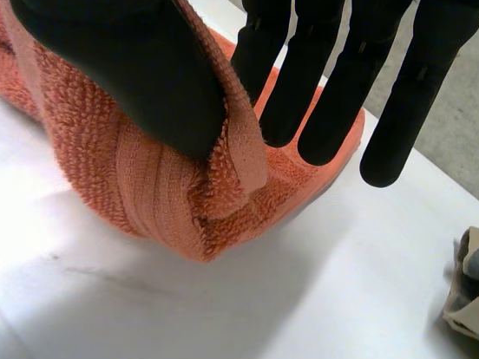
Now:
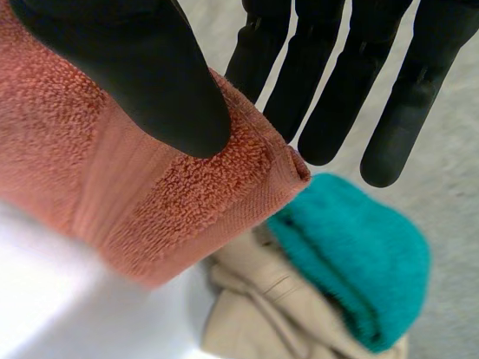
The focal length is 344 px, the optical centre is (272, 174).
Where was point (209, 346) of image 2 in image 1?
out of view
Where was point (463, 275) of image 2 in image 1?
out of view
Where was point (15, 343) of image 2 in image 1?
out of view
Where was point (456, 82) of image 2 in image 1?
out of view
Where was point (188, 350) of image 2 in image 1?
out of view
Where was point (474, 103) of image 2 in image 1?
out of view
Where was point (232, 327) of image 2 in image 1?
out of view
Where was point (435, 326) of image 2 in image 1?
out of view
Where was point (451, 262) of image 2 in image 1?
out of view
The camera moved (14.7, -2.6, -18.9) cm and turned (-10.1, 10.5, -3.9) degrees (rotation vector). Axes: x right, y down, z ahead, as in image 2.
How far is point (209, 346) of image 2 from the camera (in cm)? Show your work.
Match in image 1: out of view, so can't triangulate
Depth ≈ 35.3 cm
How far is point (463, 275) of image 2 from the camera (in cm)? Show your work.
Match in image 1: out of view, so can't triangulate
Depth ≈ 66.6 cm
